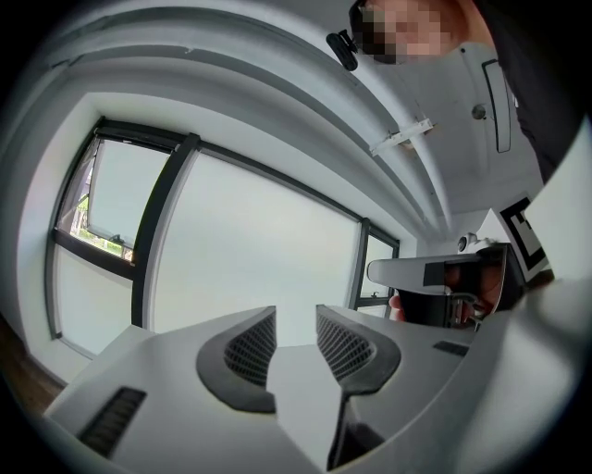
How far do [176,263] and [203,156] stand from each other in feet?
2.289

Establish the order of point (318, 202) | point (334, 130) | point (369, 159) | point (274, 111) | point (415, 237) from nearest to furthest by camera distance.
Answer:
point (274, 111)
point (334, 130)
point (369, 159)
point (318, 202)
point (415, 237)

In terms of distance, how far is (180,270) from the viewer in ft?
2.206

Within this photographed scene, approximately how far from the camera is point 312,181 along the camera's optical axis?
3.248ft

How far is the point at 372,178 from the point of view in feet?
3.459

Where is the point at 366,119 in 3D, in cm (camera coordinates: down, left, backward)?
(-65.3, -38.8, -58.9)

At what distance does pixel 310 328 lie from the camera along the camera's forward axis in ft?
3.548

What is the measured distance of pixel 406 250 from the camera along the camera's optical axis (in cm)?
163.7

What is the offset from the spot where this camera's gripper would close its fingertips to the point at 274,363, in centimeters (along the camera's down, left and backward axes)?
(42.9, 9.4, -31.7)

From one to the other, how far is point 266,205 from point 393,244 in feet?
5.673

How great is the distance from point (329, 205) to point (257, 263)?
2.529ft

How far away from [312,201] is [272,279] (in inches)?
27.63

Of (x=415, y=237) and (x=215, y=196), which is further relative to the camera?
(x=415, y=237)

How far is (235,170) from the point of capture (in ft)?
2.825

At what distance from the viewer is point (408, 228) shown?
1422mm

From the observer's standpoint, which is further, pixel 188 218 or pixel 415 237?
pixel 415 237

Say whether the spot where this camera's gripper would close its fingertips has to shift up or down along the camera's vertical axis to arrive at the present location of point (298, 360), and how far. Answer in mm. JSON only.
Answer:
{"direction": "down", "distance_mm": 457}

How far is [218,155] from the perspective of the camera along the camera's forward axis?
770mm

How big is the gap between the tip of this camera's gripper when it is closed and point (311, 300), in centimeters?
109.8

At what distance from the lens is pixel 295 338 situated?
3.299ft

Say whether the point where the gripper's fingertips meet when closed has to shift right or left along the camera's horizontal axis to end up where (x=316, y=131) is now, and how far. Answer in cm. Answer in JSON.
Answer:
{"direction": "right", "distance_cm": 12.3}

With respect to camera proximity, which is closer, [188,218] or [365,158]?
[188,218]

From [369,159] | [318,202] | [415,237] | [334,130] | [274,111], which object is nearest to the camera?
[274,111]

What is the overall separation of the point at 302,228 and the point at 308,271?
1.156 ft

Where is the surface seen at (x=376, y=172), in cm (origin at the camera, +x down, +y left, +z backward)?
(-54.2, -66.7, -100.8)

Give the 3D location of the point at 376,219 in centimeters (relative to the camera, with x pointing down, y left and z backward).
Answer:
(-19.0, -84.9, -135.5)

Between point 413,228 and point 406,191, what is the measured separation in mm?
747
